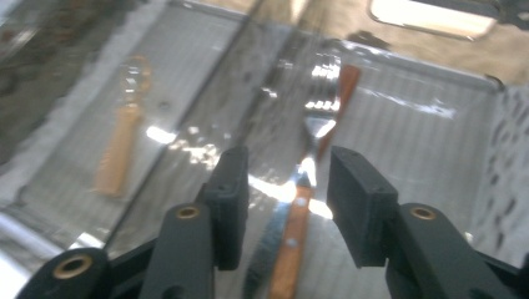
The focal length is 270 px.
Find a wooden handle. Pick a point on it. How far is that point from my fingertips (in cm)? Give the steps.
Where the fingertips would meet: pixel (285, 165), depth ≈ 11.2 cm
Wooden handle: pixel (111, 176), depth ≈ 22.1 cm
Ahead = object depth - fingertip depth = 22.1 - 11.2 = 10.9 cm
Right of the fingertips ≈ -13.4 cm
Down from the fingertips ≈ 1.5 cm
Total distance = √(ahead² + right² + down²) = √(10.9² + (-13.4)² + 1.5²) = 17.3 cm
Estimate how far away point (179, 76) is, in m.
0.262
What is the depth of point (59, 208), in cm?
22.0
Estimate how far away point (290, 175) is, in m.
0.207
